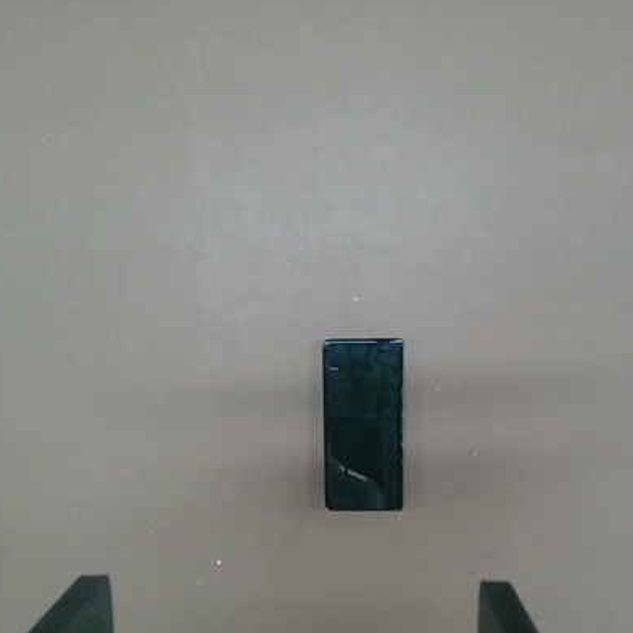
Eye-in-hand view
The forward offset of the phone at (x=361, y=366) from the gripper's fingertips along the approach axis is 0.392m.
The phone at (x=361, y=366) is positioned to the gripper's right.
